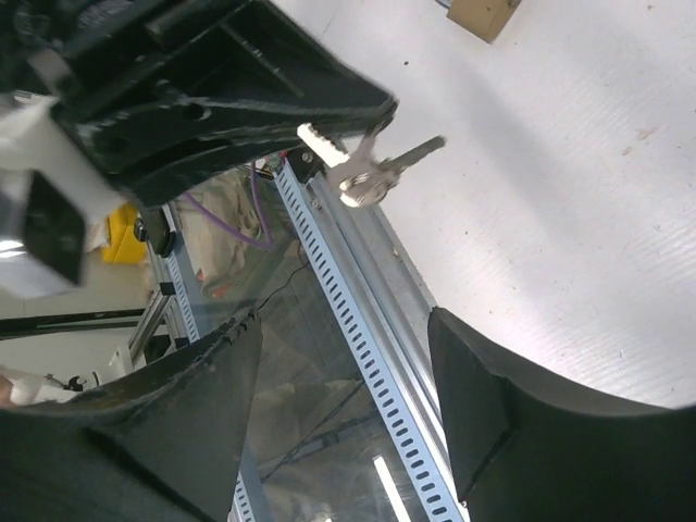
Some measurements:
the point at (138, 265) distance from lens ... 2721 mm
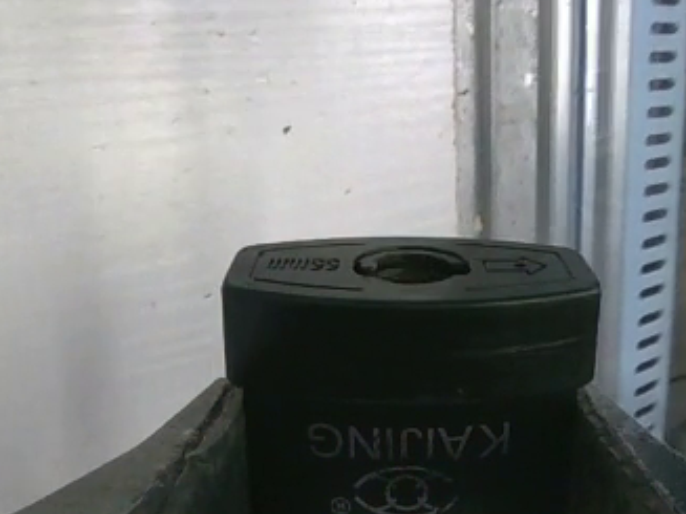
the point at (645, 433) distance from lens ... 110 mm
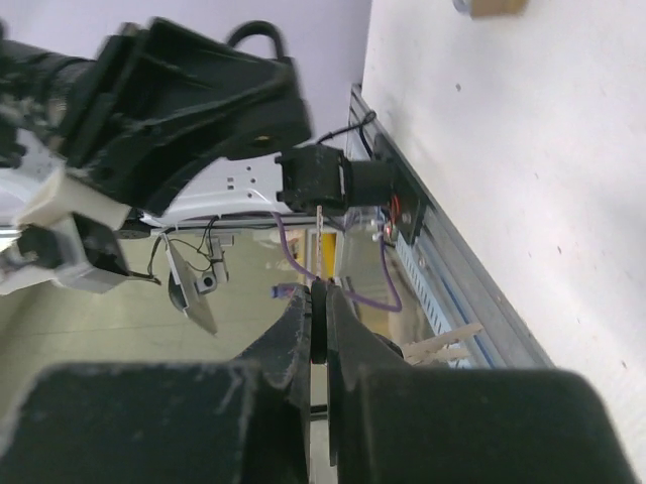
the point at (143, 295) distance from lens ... 3148 mm
